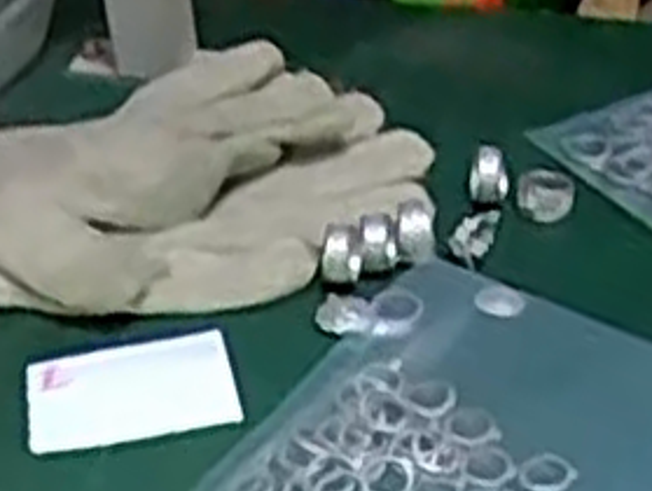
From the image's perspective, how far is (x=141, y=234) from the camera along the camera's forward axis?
2.137 ft

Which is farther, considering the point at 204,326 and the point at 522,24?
the point at 522,24

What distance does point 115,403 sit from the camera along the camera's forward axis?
578mm

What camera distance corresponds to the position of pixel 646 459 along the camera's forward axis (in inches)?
20.33

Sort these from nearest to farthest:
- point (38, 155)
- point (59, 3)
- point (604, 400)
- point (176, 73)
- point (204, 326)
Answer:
point (604, 400)
point (204, 326)
point (38, 155)
point (176, 73)
point (59, 3)

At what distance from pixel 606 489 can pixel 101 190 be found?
0.26m

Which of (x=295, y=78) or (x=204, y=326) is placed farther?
(x=295, y=78)

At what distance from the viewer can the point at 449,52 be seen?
788mm

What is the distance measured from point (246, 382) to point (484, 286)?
0.10 meters

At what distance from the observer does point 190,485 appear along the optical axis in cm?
53.6

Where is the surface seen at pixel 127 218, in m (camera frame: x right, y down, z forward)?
(-0.081, -0.011, 0.653)

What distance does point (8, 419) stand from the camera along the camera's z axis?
577 millimetres

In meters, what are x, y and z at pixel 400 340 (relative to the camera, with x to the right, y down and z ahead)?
(0.028, 0.036, 0.585)

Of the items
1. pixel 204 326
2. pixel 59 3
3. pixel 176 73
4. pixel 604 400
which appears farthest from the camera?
pixel 59 3

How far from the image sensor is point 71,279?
2.038 ft

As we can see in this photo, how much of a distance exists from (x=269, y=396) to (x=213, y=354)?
0.03 m

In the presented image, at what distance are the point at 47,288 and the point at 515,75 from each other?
0.26 m

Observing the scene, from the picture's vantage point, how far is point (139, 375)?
58.8 cm

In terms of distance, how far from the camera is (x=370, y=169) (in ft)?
2.27

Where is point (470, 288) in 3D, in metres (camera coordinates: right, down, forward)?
(0.056, 0.017, 0.605)

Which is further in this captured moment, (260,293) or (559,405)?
(260,293)

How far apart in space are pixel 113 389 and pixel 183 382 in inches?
1.02

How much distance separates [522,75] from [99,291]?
246mm
